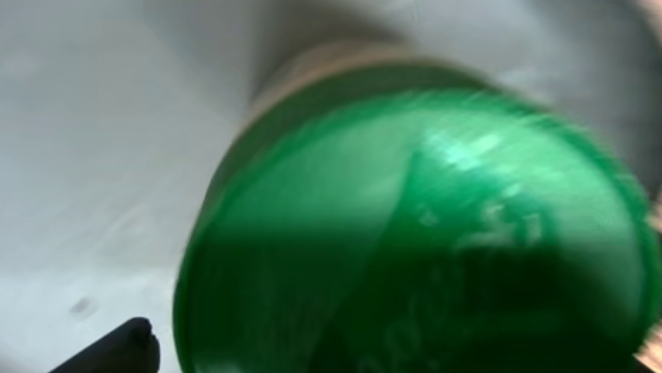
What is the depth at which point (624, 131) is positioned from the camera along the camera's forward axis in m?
0.133

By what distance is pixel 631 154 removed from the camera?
136 millimetres

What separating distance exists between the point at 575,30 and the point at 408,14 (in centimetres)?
4.5

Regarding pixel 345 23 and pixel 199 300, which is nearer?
pixel 199 300

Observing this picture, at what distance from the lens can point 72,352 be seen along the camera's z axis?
0.163 meters

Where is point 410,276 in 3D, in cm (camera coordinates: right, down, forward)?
(1.1, 1.2, 6.3)

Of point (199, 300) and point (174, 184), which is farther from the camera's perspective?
point (174, 184)

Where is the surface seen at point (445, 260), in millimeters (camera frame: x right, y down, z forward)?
(16, 10, 62)

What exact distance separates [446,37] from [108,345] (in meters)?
0.110

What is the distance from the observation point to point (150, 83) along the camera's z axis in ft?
0.423

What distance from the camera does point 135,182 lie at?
140mm

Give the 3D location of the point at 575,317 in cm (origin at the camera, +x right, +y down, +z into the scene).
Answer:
(3.4, 1.8, 6.3)

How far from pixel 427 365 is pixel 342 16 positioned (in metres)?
0.094

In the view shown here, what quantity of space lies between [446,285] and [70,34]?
0.120 m

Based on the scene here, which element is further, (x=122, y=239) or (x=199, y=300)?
(x=122, y=239)

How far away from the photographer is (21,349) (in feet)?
0.529

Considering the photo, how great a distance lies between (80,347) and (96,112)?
8.8cm

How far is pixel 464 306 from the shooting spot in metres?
0.064

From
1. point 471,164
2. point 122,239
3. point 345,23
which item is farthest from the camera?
point 122,239

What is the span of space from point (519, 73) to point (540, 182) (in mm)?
83

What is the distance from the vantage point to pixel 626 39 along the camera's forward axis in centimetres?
12.2

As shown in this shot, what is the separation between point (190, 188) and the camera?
0.141 meters

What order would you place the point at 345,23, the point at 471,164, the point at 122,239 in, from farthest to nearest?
the point at 122,239 → the point at 345,23 → the point at 471,164
